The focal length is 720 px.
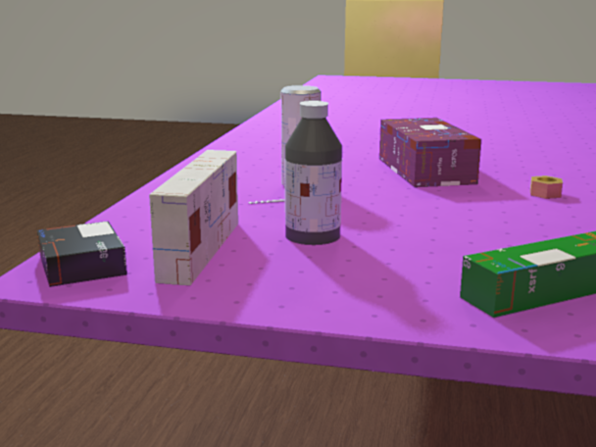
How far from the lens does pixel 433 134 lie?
39.28 inches

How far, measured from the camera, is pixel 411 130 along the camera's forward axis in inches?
40.31

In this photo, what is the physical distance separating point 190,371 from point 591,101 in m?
1.264

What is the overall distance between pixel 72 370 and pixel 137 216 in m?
1.322

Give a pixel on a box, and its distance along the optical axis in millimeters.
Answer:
(81, 253), 657 millimeters

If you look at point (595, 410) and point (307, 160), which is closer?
point (307, 160)

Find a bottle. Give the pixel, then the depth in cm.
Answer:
[313, 178], 73.9 cm

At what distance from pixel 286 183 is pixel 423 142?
277 mm

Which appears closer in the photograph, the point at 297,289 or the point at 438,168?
the point at 297,289

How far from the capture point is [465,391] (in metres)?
1.927

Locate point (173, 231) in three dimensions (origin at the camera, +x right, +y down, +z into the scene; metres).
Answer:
(-0.112, 0.007, 0.644)

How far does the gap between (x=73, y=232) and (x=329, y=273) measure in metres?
0.257

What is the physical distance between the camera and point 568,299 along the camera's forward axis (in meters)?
0.630

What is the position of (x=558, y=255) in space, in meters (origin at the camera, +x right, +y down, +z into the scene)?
(0.226, 0.028, 0.623)

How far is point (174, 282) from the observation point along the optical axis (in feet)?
2.165

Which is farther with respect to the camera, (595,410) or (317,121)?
(595,410)

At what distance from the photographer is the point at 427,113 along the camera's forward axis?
1539 millimetres

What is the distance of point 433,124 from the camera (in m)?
1.074

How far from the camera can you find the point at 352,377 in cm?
199.1
